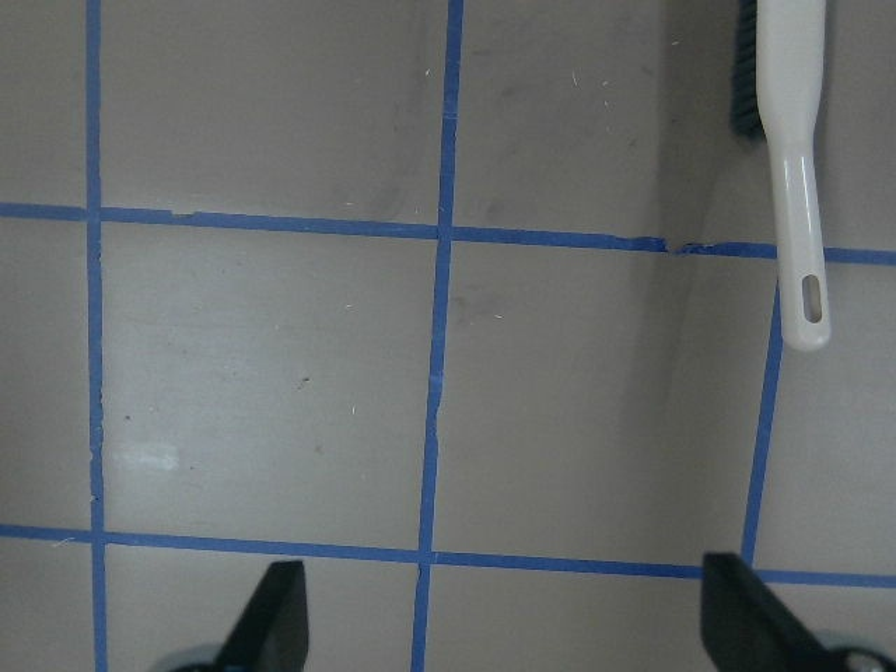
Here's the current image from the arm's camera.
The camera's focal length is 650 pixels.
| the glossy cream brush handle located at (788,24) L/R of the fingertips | Right. |
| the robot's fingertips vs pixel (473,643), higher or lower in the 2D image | Higher. |
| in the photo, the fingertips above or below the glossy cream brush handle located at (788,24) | Below. |
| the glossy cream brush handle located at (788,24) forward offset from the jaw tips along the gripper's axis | 23.9 centimetres. |
